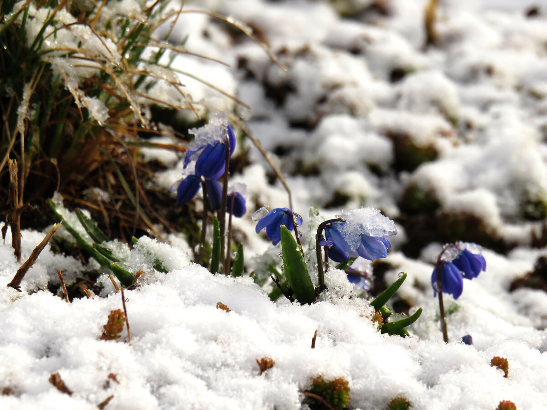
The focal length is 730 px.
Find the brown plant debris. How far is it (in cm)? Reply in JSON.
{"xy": [32, 258], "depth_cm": 22.8}
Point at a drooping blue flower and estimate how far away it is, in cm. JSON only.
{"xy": [358, 235], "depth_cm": 23.1}
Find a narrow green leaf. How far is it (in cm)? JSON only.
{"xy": [296, 269], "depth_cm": 23.7}
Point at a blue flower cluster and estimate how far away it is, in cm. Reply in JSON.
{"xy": [210, 172], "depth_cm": 25.5}
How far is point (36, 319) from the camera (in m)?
0.210
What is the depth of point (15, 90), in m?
0.276
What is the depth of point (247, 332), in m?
0.214
